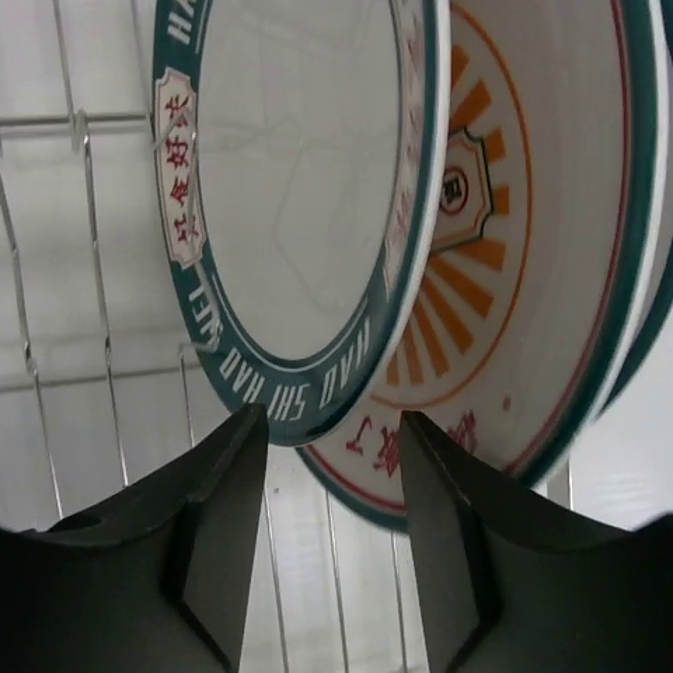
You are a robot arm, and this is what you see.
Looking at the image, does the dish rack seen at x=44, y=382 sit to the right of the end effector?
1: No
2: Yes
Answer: 1
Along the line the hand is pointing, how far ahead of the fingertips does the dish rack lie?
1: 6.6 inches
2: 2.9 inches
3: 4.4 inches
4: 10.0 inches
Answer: 2
